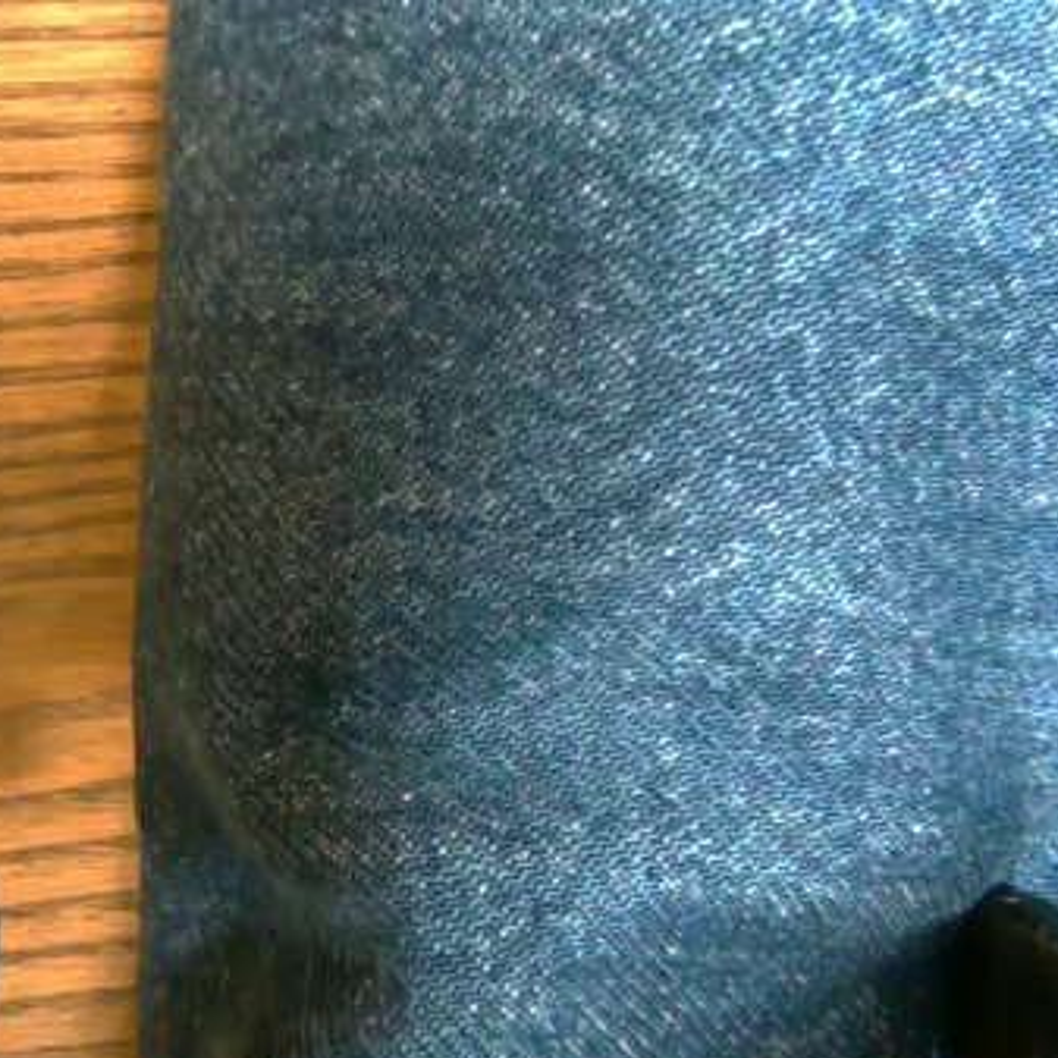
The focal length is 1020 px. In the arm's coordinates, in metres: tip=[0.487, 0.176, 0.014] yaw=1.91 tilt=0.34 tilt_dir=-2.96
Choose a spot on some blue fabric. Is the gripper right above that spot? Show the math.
Blue fabric: pixel (817, 437)
Where the gripper would land: (473, 928)
Error right in the picture ≈ 0.029 m
Error up in the picture ≈ 0.045 m
Picture right, in the arm's axes = (cos(yaw), sin(yaw)) = (cos(1.91), sin(1.91)) = (-0.333, 0.943)
Picture up, in the arm's axes = (-sin(yaw), cos(yaw)) = (-0.943, -0.333)
Move = error right × picture right + error up × picture up = 0.029 × (-0.333, 0.943) + 0.045 × (-0.943, -0.333) = (-0.052, 0.012) m
Target = tip + move = (0.487, 0.176) + (-0.052, 0.012) = (0.435, 0.188) m
Distance to move = √((-0.052)² + 0.012²) = 0.053 m
Lined up (within 0.02 m)? 0.053 ≥ 0.02, so no
